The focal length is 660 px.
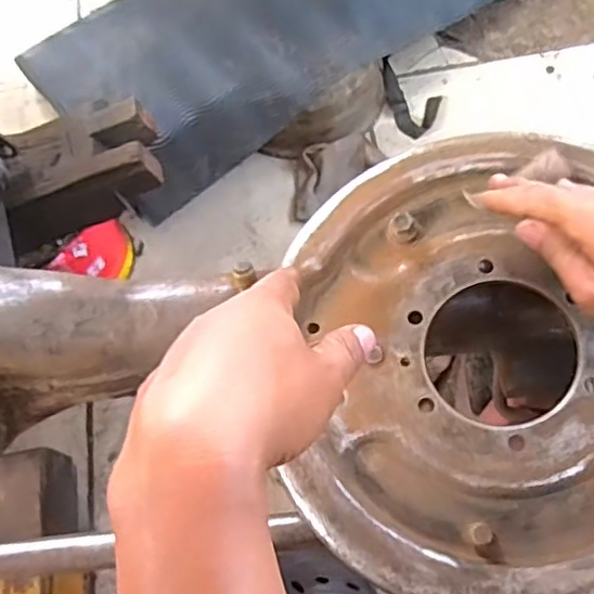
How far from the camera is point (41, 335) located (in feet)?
1.507

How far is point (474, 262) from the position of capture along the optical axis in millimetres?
426

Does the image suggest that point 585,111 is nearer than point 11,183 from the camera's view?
No

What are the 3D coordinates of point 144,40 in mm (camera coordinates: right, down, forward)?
(-186, -317, 843)

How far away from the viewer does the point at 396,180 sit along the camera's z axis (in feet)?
1.471

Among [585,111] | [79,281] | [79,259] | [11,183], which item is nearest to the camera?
[79,281]

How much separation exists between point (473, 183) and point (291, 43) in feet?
1.455

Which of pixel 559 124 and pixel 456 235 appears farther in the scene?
pixel 559 124

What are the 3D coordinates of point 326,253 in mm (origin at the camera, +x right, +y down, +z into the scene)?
(20, -29, 440)

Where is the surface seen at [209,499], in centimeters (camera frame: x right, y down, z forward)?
(-2.8, 6.5, 21.5)

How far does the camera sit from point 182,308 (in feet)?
1.545

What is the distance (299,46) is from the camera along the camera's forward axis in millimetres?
805

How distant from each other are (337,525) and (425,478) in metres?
0.058

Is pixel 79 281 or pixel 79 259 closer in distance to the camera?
pixel 79 281

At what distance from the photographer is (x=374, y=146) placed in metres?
0.871

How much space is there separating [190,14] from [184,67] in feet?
0.268

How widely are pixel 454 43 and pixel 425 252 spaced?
0.629 meters

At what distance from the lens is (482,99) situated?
2.974 ft

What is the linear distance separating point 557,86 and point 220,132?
0.477 metres

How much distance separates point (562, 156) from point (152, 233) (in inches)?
22.73

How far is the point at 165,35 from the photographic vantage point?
0.842 meters

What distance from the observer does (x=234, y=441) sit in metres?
0.222

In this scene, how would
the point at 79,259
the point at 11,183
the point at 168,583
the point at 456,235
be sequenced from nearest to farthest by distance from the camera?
the point at 168,583 → the point at 456,235 → the point at 11,183 → the point at 79,259
